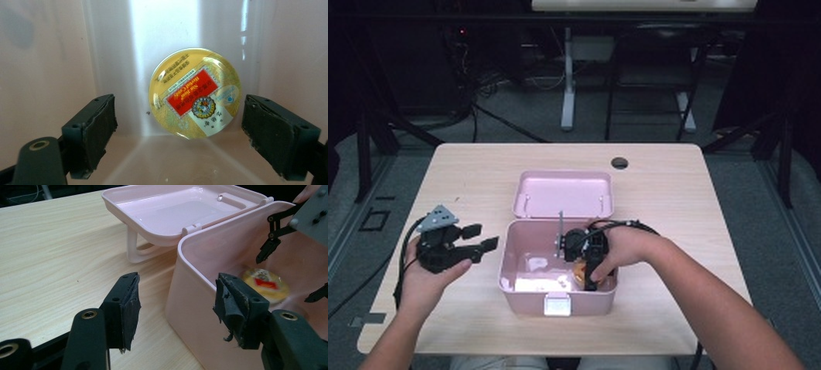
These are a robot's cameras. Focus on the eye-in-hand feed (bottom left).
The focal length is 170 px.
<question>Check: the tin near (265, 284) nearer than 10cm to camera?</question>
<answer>No.</answer>
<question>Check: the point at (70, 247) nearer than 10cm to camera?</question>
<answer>No.</answer>
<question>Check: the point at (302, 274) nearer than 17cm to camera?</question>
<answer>No.</answer>
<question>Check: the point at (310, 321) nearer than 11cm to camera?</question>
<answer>No.</answer>
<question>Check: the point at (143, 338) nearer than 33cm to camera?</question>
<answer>Yes.</answer>
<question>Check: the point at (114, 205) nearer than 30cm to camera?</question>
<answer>Yes.</answer>
